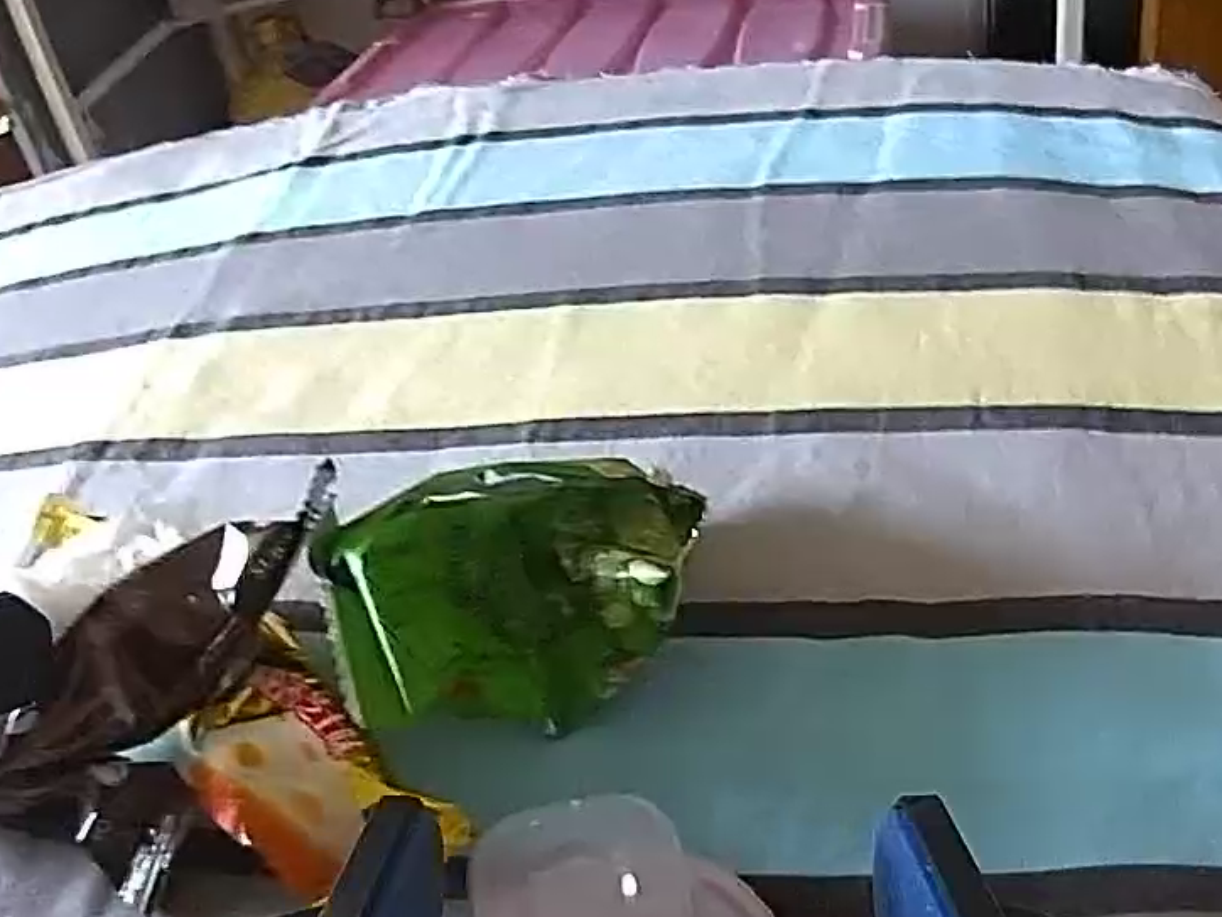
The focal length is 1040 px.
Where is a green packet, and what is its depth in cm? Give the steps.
Location: (510, 585)
Opposite edges: (329, 600), (680, 594)
Size in the image = sqrt((680 - 329)**2 + (600 - 594)**2) = 351 px
Actual size ~ 5.3 cm
Depth = focal length * actual size / size in the image = 1040 * 5.3 / 351 = 15.7 cm
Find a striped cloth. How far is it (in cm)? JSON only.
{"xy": [1092, 532], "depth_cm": 17.9}
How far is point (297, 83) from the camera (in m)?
1.140
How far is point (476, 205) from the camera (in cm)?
29.8
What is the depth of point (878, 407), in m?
0.211
